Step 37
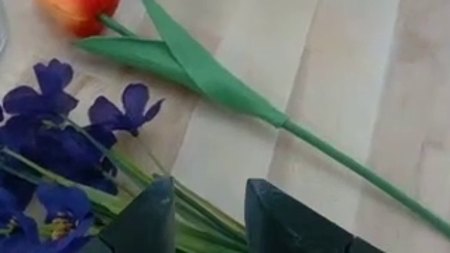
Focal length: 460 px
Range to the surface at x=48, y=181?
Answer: 0.178 metres
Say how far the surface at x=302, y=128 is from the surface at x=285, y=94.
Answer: 0.020 metres
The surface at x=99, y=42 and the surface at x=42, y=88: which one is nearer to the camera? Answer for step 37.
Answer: The surface at x=42, y=88
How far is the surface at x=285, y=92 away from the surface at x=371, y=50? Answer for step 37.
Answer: 0.059 metres
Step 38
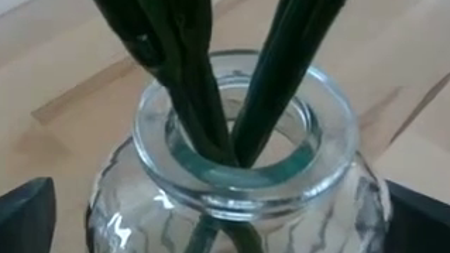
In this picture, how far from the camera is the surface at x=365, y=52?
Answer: 0.248 metres
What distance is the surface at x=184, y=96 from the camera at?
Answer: 0.067 metres
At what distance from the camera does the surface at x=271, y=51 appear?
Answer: 0.069 metres
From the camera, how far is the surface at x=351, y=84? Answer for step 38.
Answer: 0.230 metres
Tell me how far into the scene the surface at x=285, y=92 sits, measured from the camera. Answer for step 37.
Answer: 0.242 metres
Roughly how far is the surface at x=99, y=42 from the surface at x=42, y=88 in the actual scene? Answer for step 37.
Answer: 0.048 metres
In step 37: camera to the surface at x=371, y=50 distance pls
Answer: 0.263 metres
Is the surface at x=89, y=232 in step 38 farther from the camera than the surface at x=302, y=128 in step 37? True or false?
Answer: False
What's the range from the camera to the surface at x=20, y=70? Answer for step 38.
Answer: 0.232 metres
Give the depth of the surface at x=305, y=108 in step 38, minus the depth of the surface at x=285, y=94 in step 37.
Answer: -0.165 metres
